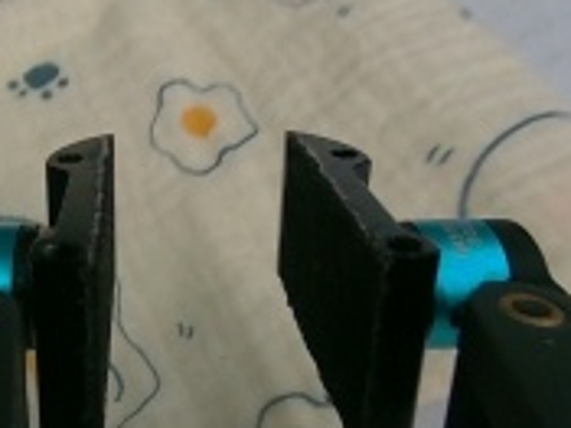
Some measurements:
Now determine: point [308, 80] or point [533, 282], which is farther from the camera? point [308, 80]
how far away is point [478, 351] from the camera in this shot
Measure in mm. 73
Guess how far point [11, 8] is from the lens. Measure in mm. 209
what is distance of point [216, 31] to the camera
Measure in mm. 205
From this vantage point, how far off is point [112, 60] in mm? 198
From this vantage point, how far off is point [262, 60] in mm? 199
